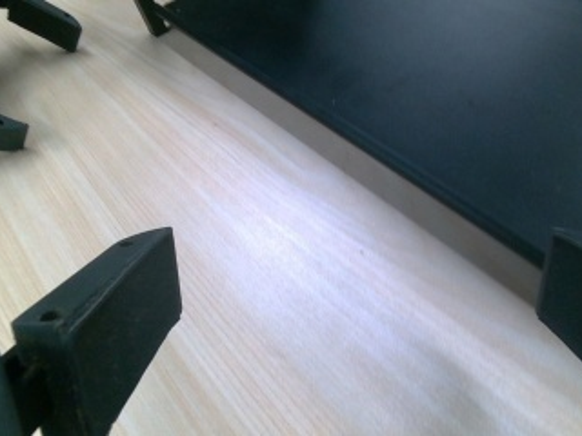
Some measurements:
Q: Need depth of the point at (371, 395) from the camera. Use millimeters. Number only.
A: 132
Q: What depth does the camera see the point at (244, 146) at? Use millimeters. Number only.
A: 209
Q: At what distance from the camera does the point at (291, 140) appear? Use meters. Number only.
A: 0.206
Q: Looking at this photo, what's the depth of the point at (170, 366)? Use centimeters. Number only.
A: 15.0
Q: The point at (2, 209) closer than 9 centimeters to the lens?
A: No
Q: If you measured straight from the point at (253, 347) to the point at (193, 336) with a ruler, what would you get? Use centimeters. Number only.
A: 2.4
